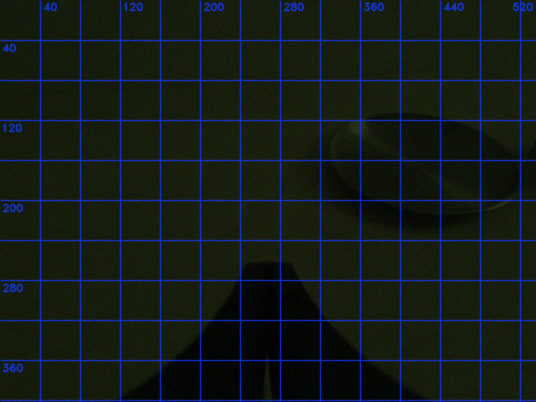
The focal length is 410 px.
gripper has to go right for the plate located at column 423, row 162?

Yep.

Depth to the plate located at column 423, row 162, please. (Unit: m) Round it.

Roughly 0.47 metres.

